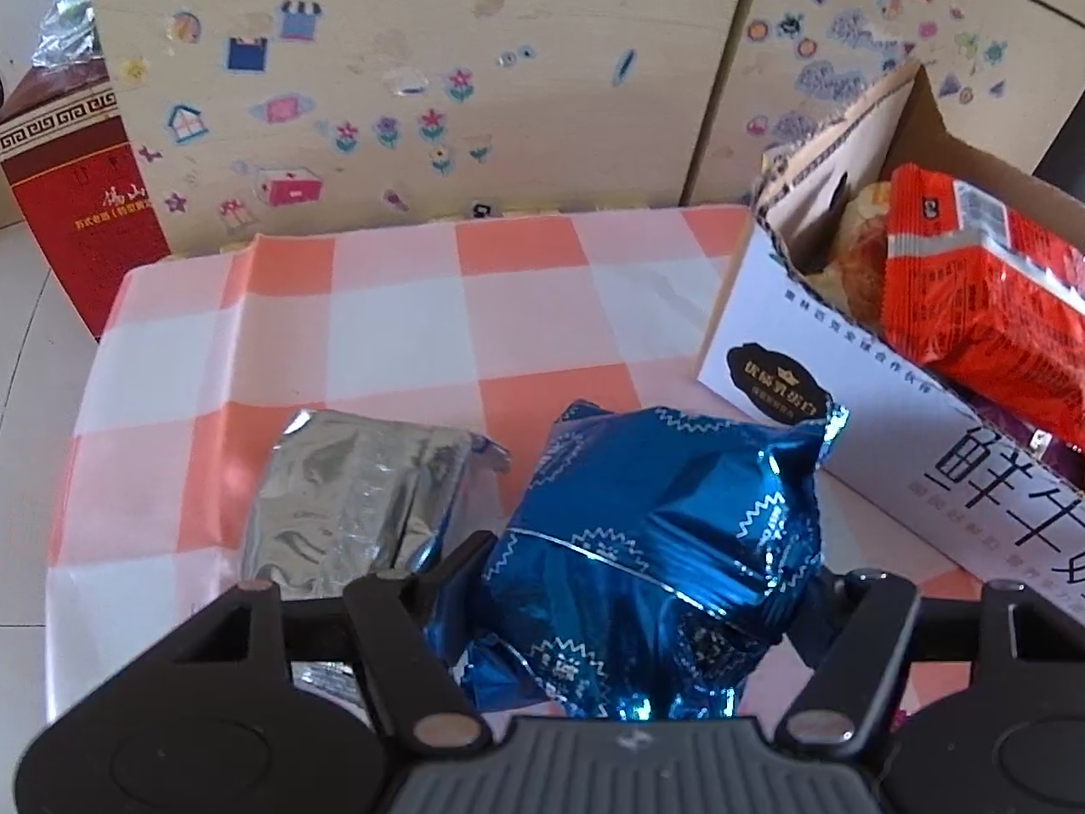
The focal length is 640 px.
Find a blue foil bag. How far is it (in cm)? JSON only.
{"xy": [657, 554], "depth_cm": 10.1}
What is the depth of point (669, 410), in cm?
12.2
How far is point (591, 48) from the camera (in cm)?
23.1
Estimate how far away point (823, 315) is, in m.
0.175
